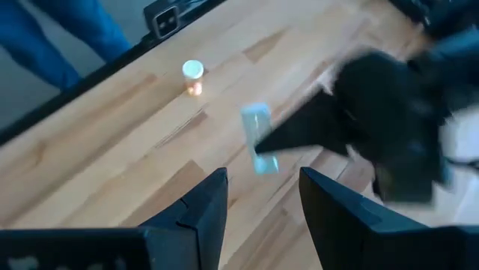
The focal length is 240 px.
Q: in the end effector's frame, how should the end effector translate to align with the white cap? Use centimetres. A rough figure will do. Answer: 8 cm to the left, then 2 cm up
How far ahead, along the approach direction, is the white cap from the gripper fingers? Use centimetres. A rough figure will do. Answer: 24 cm
